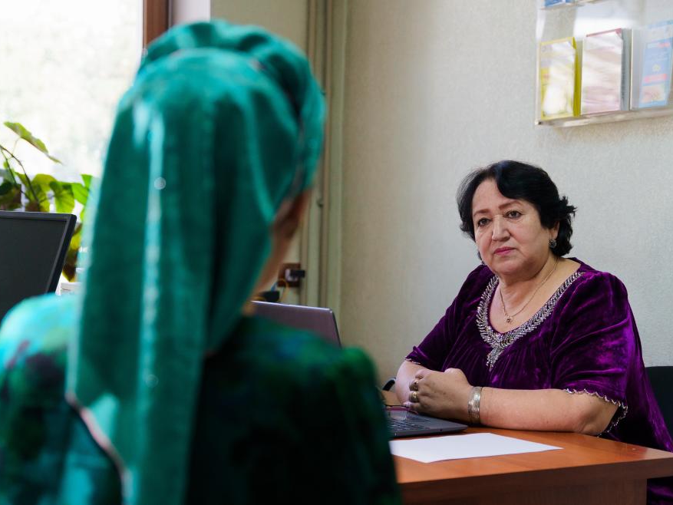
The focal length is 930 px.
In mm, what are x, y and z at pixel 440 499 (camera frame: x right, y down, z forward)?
(162, 387, 1450)

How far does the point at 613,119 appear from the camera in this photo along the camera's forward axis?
2.65 meters

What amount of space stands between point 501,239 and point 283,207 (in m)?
1.71

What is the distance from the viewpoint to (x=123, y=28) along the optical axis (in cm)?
388

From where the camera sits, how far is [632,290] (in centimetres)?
262

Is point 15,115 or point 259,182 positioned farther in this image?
point 15,115

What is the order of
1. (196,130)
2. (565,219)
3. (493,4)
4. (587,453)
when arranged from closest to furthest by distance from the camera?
1. (196,130)
2. (587,453)
3. (565,219)
4. (493,4)

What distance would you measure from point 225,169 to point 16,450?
29 cm

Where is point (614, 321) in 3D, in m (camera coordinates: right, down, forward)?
(0.63, 0.16, 2.08)

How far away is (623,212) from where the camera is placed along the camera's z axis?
264 centimetres

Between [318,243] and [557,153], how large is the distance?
53.9 inches

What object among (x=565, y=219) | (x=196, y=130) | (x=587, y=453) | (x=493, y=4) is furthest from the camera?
(x=493, y=4)

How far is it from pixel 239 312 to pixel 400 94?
3047mm

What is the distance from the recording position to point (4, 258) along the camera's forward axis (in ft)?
7.68

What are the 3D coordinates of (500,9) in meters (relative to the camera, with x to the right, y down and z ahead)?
(0.55, -0.82, 3.11)

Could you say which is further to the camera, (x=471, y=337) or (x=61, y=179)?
(x=61, y=179)

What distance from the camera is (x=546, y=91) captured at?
2.83m

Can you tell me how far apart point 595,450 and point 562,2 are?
155cm

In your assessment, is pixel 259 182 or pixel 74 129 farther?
pixel 74 129

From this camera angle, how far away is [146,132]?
660mm

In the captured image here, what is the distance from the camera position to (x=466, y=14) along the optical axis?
3292 millimetres

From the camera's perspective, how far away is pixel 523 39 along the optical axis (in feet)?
9.87

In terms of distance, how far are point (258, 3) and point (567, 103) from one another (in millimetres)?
1549
